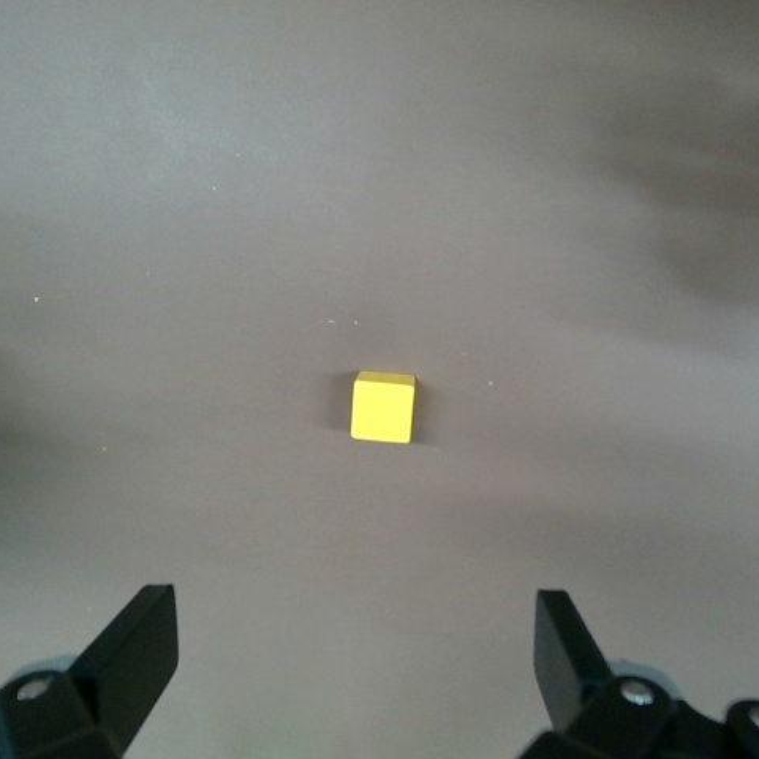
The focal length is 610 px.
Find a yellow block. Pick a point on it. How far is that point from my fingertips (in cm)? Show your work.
Where the fingertips would meet: pixel (362, 604), depth ≈ 16.4 cm
Yellow block: pixel (383, 396), depth ≈ 50.3 cm
Forward = object depth - fingertip depth = 50.3 - 16.4 = 33.9 cm
Right of the fingertips ≈ -0.5 cm
Down from the fingertips ≈ -4.8 cm
Straight-line distance = sqrt(forward^2 + right^2 + down^2) = sqrt(33.9^2 + (-0.5)^2 + (-4.8)^2) = 34.2 cm
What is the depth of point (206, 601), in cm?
59.9
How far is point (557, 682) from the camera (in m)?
0.129
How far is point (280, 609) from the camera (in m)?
0.599
